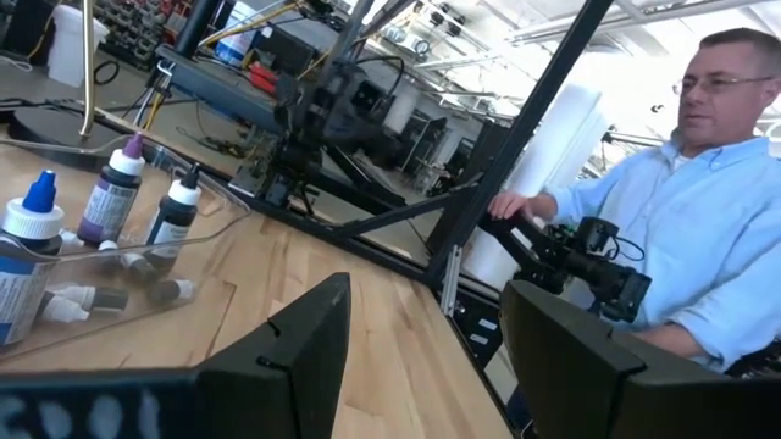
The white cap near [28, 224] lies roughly 23.2 centimetres from the fingertips.
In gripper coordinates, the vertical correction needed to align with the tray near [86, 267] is 7.4 centimetres down.
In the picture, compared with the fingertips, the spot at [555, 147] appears higher.
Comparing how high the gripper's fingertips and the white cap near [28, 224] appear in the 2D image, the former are lower.
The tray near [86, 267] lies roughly 29.8 centimetres from the fingertips.
